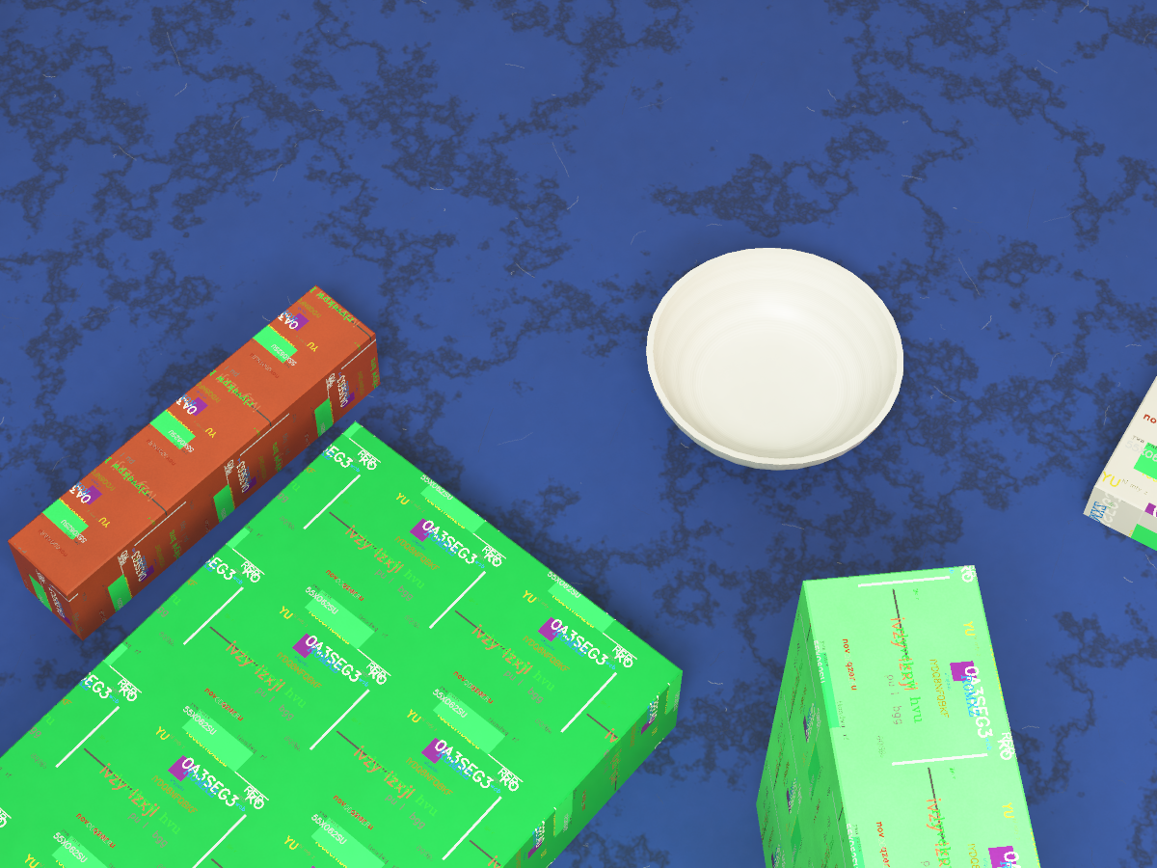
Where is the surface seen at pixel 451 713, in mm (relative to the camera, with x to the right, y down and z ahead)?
(-51, 113, 980)

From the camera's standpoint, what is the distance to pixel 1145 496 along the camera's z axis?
1072 mm

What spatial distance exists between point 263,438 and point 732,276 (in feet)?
0.77

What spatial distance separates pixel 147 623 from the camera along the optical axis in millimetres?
998

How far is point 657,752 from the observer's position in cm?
103.4

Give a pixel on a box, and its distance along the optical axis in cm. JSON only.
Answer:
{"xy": [197, 462], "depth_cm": 105.2}

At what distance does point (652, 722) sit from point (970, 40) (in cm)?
43.4

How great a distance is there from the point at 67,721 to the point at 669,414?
0.30 metres

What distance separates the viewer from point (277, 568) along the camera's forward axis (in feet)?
3.32

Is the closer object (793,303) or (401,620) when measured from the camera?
(401,620)

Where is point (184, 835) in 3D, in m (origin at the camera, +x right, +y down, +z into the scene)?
(-0.155, 0.158, 0.951)

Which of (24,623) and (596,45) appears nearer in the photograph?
(24,623)

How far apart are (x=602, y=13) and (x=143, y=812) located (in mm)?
501

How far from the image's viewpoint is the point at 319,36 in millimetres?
1233

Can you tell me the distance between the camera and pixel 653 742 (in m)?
1.02

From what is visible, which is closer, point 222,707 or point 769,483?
point 222,707

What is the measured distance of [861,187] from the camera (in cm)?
119.0

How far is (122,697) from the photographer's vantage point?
98.1 centimetres
